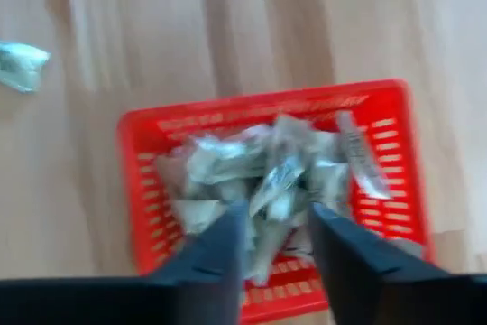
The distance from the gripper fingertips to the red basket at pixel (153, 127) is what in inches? 3.5 inches.
